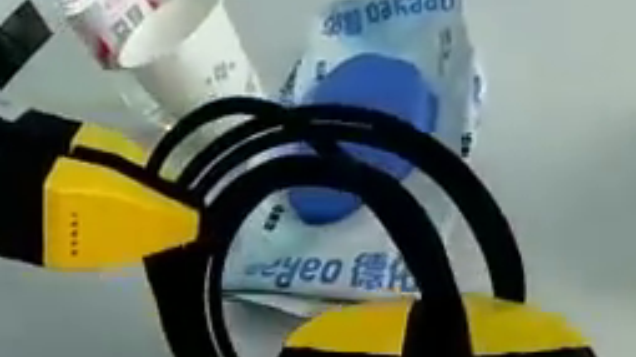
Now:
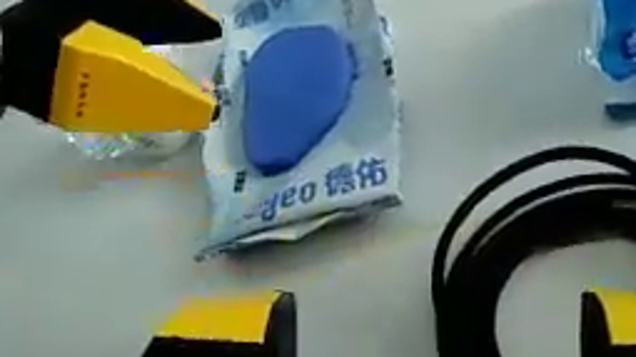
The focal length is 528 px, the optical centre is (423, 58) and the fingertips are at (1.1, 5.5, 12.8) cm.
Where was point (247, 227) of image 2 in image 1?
[259, 283]
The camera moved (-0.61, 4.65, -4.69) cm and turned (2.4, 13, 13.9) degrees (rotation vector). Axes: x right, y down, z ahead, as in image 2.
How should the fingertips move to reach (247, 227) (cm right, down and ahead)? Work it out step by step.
Same point in image 1: (259, 283)
Lens distortion: too large to triangulate
Depth by eye ≈ 24.2 cm
Right of the camera ≈ -8.8 cm
Down from the camera ≈ 8.4 cm
Offset = (right, down, depth) - fingertips = (-8.8, 8.4, 24.2) - (1.1, 5.5, 12.8) = (-9.9, 2.9, 11.4) cm
If I closed now, would that point be between the fingertips? no
